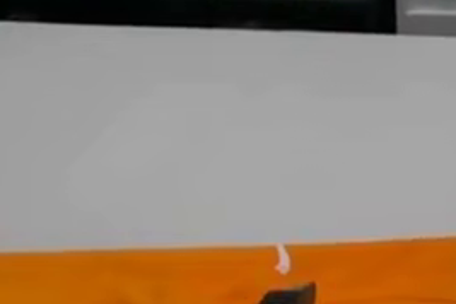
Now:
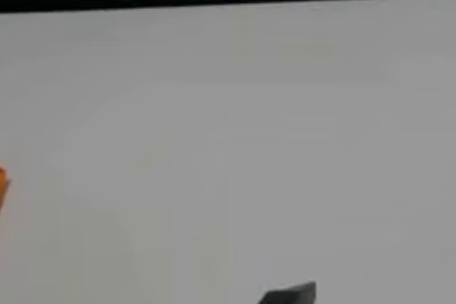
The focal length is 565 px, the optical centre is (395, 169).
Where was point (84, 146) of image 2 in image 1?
[105, 168]
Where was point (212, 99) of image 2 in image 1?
[227, 130]
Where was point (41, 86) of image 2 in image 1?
[69, 102]
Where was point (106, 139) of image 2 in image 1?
[126, 162]
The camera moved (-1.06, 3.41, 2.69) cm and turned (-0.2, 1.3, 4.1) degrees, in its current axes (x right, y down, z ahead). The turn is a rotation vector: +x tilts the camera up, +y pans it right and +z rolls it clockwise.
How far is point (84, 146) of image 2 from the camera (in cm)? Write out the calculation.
Same point in image 1: (105, 168)
Lens distortion: small
Corrected for the turn = (105, 168) rotated by (0.2, -1.3, -4.1) degrees = (89, 187)
Parallax in y = 187 − 146 = 41 px
Pixels from centre = 187 − 169 = 18 px
Depth = (focal length × move down − pixels from centre × move ahead) / parallax = (565 × 3.41 − 18 × 2.69) / 41 = (1926.65 − 48.42) / 41 = 1878.23 / 41 = 45.8 cm
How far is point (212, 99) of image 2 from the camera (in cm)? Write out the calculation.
Same point in image 1: (227, 130)
Lens distortion: small
Corrected for the turn = (227, 130) rotated by (0.2, -1.3, -4.1) degrees = (210, 140)
Parallax in y = 140 − 99 = 41 px
Pixels from centre = 140 − 169 = -29 px
Depth = (focal length × move down − pixels from centre × move ahead) / parallax = (565 × 3.41 − (-29) × 2.69) / 41 = (1926.65 − (-78.01)) / 41 = 2004.66 / 41 = 48.9 cm
